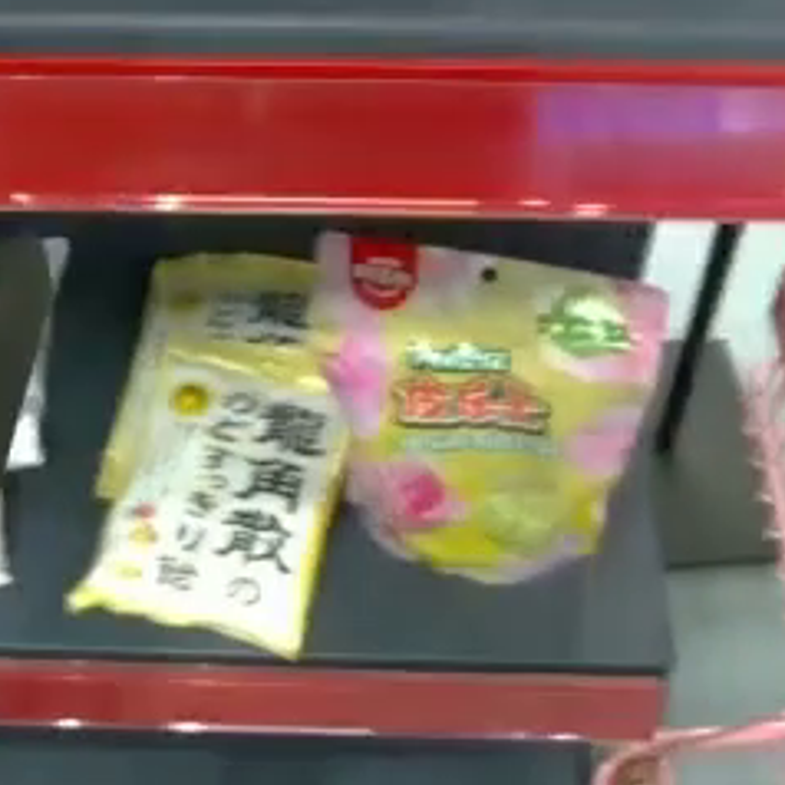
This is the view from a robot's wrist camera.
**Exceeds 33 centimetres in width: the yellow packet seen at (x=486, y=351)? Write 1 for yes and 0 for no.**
0

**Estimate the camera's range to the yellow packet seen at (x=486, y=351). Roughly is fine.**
53 centimetres.

